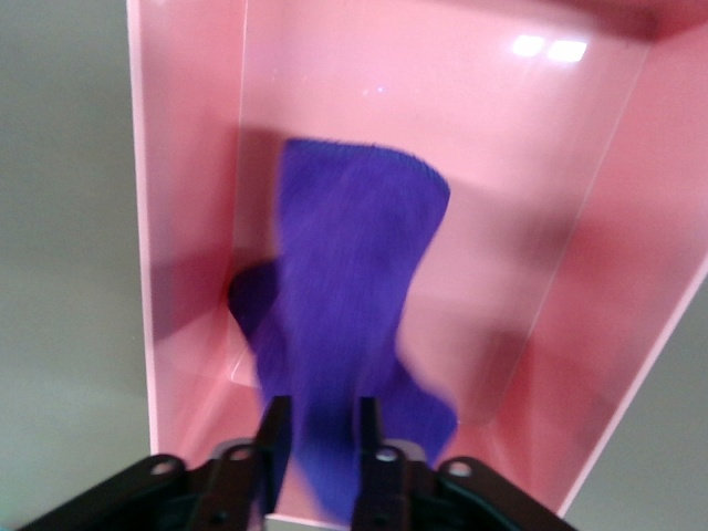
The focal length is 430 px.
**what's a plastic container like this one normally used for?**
it's normally used for storing or sorting things and keeping them together.

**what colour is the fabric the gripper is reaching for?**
bluish purple

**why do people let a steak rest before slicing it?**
resting helps the meat hold on to its juices so less runs out when you cut it.

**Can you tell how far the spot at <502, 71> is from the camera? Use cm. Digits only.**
23.8

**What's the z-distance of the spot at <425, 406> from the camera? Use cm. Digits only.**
19.2

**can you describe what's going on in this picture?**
a black two-fingered gripper is at the bottom of the view, with its fingers at a piece of purple fabric. the fabric is partly inside a shiny pink plastic container, which sits on a plain grey-green surface.

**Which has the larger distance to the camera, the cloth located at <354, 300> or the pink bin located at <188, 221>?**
pink bin

